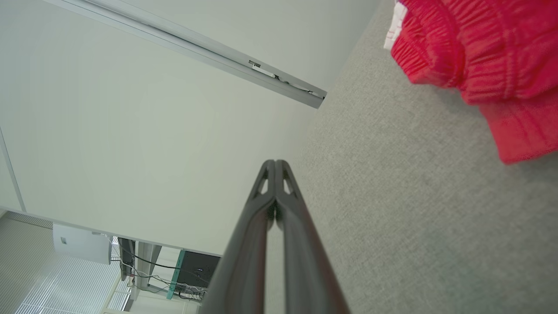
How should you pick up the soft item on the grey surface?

Pinch a fold of the fabric gently and lift it slowly so it doesn't slip or snag.

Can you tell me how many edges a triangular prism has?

Nine edges

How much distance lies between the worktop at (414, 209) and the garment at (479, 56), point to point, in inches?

About 4.1 inches.

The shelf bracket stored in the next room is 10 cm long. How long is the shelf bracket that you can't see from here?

The shelf bracket is 10 cm long.

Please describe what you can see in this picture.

A gripper points out over a grey surface with a bunched red piece of fabric on it, with white panels and some cables and equipment in the background.

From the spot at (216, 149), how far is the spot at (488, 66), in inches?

About 30.0 inches.

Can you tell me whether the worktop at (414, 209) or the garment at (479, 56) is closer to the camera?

The garment.

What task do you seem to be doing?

Probably picking up or folding cloth

